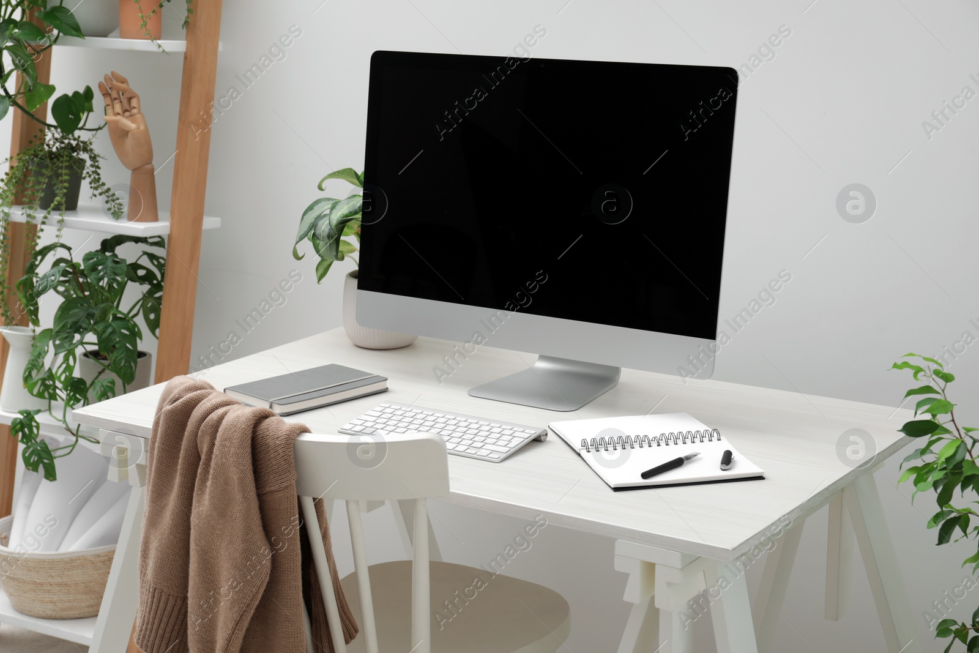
Q1. I need the width of the computer monitor. Measure in metres. Format: JSON
A1. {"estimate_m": 0.57}

Q2. Can you estimate how long the white ceramic planter at pixel (365, 332) is in metres? Format: JSON
A2. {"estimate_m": 0.15}

Q3. I need the length of the gray notebook at pixel (308, 388). Measure in metres. Format: JSON
A3. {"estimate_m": 0.25}

Q4. How long is the spiral notebook at pixel (653, 448) in actual size in metres? Format: JSON
A4. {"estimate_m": 0.32}

Q5. Let me know the length of the white keyboard. Measure in metres. Format: JSON
A5. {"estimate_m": 0.30}

